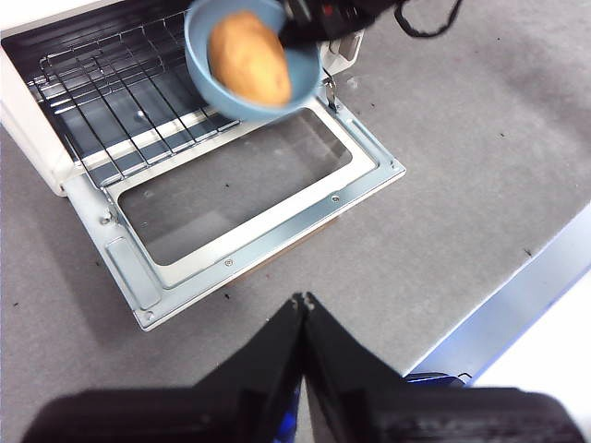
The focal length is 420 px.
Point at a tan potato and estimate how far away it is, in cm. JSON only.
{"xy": [247, 54], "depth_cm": 36.0}
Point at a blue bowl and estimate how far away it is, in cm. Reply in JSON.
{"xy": [204, 14], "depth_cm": 35.0}
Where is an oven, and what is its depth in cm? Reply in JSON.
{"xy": [187, 196], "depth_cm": 44.0}
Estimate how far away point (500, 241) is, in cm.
45.3
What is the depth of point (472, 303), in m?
0.416
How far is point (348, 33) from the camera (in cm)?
35.1
